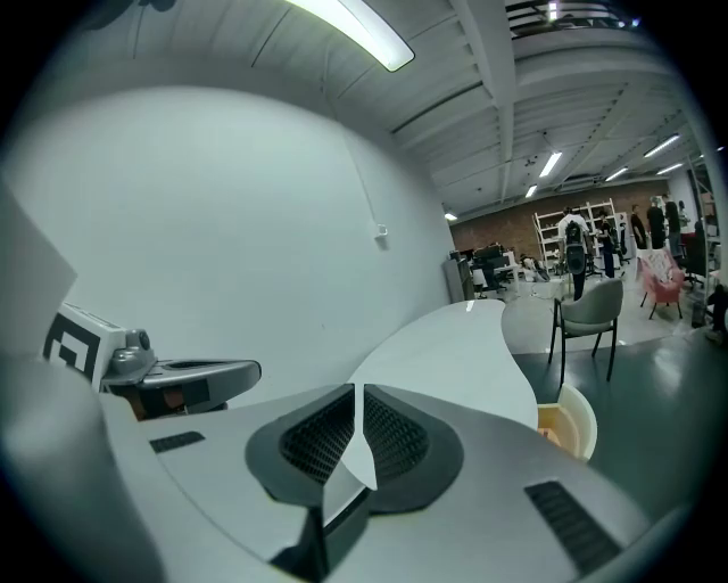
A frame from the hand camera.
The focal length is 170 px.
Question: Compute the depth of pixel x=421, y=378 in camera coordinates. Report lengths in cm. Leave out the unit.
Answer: 50.4

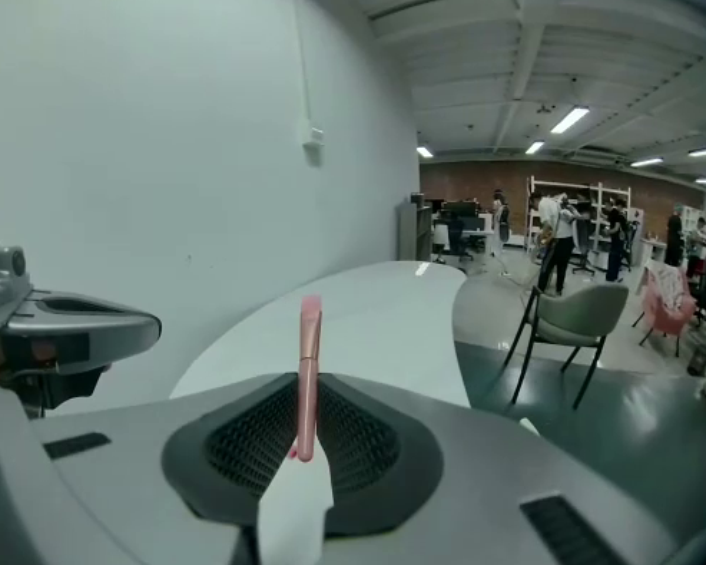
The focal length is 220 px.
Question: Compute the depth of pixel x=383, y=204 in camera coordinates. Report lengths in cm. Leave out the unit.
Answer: 143.9

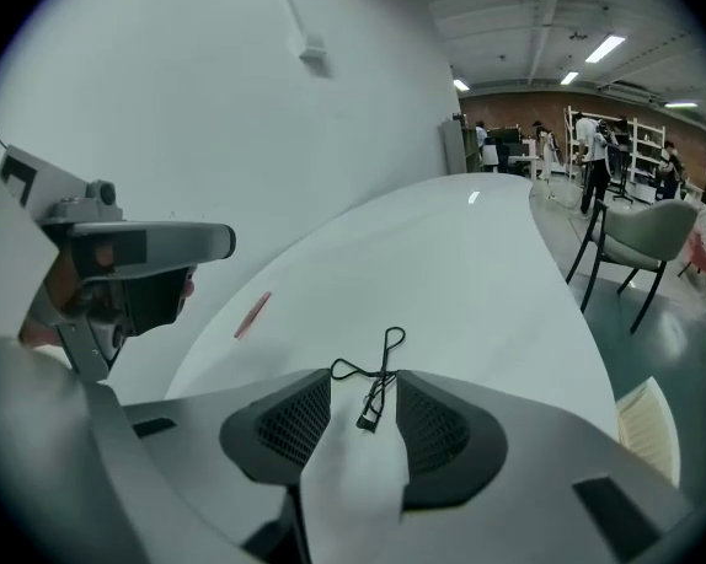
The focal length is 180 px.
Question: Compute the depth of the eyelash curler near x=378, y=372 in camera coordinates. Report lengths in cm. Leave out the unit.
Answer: 16.0

